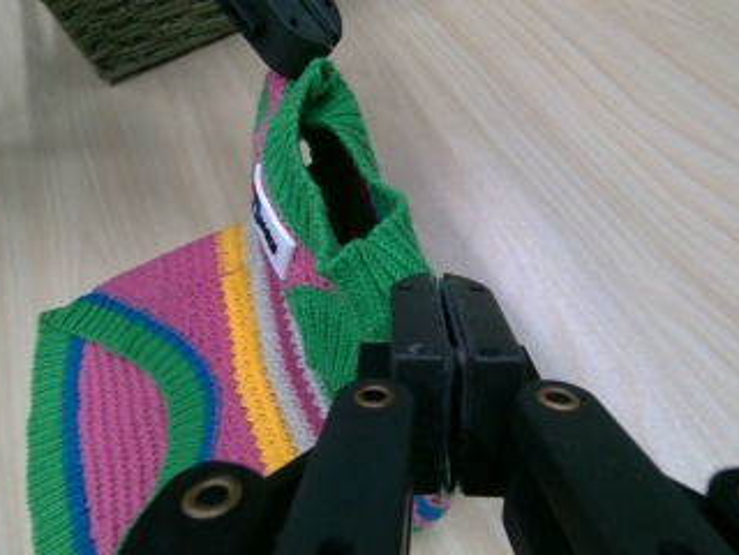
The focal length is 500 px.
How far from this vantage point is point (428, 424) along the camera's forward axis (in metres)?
0.07

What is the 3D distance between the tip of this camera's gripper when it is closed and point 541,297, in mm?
124

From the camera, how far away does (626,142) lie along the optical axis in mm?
251

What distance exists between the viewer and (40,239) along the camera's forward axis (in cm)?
28.8

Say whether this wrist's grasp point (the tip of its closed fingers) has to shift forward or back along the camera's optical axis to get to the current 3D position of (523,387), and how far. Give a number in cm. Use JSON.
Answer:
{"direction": "back", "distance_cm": 3.9}

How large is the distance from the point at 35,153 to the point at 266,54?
236 mm

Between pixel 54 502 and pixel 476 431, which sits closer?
pixel 476 431

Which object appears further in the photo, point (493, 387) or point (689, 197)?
point (689, 197)

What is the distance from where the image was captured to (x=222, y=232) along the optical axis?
0.27 metres

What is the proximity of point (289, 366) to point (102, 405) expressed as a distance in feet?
0.29

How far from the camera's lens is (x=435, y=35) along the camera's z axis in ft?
1.03

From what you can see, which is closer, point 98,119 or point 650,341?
point 650,341

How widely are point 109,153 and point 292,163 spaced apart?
0.708 feet

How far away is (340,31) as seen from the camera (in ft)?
0.55

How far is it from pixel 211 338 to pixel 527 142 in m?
0.19

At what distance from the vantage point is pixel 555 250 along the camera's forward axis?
228 mm

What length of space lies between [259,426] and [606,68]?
26.3 centimetres

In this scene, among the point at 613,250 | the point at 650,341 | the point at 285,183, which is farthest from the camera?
the point at 613,250

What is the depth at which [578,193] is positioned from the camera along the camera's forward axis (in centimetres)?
24.1

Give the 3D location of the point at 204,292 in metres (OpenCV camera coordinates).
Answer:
(-0.081, 0.007, 0.249)

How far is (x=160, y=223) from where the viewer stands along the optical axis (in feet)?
0.92

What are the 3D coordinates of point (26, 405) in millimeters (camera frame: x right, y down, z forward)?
(-160, 60, 237)

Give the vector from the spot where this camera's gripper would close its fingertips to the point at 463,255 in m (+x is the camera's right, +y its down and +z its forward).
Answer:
(0.032, -0.017, 0.123)

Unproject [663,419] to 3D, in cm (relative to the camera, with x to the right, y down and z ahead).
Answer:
(11.2, 5.4, 18.6)

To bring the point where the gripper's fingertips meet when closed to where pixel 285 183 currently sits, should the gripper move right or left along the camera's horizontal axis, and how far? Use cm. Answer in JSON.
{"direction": "left", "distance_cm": 3.8}

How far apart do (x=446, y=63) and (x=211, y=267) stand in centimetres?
18.2

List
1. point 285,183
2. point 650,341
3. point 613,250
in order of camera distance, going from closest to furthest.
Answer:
point 285,183 < point 650,341 < point 613,250
